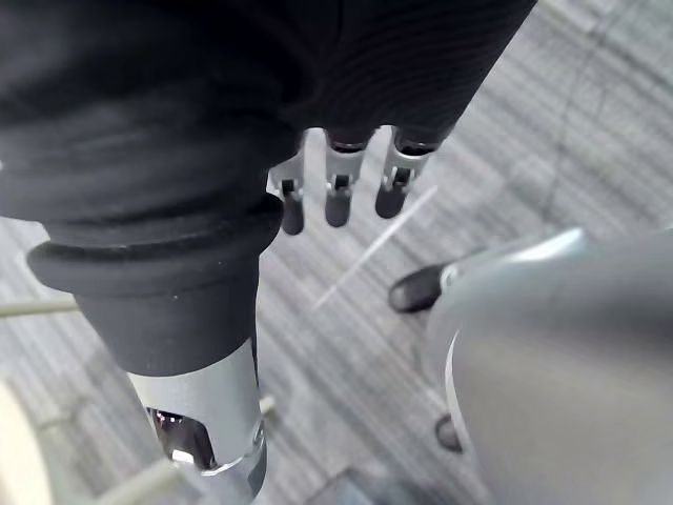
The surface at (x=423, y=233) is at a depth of 56.9 cm.
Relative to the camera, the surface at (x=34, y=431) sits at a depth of 28.3 cm.
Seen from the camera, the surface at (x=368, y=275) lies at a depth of 59.2 cm.
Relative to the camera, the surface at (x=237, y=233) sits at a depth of 6.2 cm.
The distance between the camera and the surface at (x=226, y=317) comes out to 7.1 cm.
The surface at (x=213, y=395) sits 7.6 cm from the camera.
